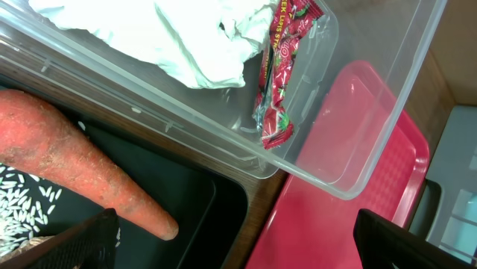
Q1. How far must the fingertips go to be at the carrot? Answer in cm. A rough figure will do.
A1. About 11 cm from the carrot.

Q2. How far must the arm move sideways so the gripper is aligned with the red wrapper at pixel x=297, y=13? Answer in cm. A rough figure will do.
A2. Estimate: 5 cm right.

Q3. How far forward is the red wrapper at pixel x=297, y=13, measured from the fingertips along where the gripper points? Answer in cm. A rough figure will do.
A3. It's 14 cm.

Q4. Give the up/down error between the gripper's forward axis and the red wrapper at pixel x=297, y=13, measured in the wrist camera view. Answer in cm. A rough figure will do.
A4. 7 cm up relative to the gripper axis.

